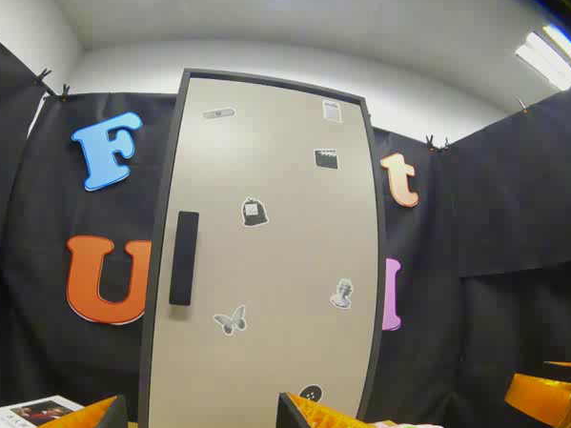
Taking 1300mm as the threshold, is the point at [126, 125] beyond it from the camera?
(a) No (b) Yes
a
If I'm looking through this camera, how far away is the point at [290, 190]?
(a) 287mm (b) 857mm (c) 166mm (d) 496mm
d
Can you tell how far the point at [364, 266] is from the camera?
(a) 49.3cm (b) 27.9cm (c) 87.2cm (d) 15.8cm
a
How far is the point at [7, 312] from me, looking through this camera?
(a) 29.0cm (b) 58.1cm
b
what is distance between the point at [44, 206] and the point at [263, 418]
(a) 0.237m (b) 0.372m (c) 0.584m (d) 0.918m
d
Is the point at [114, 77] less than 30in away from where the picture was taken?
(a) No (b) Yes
a
